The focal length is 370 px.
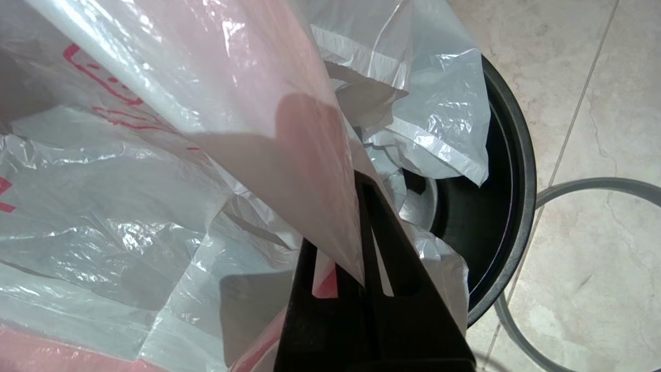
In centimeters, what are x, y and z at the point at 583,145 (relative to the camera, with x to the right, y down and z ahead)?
(31.0, -5.0, 47.0)

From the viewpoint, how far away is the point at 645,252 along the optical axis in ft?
1.57

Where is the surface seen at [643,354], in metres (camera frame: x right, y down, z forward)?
(0.376, 0.203, 0.456)

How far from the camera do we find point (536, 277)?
49.6 centimetres

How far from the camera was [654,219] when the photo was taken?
47.6cm

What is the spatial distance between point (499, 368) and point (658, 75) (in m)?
0.40

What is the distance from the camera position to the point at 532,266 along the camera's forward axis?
498 mm

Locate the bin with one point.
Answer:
(510, 218)

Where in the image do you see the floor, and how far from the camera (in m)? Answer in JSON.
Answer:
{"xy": [583, 73], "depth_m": 0.468}

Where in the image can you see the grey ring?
[594,186]

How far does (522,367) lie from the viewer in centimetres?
48.1

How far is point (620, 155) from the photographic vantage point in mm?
464

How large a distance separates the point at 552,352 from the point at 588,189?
8.32 inches

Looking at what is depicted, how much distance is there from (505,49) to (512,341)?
1.230 ft

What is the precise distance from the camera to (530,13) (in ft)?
1.59

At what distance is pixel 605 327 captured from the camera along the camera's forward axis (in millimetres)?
475

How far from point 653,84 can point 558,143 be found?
0.12m

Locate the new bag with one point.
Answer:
[120,188]
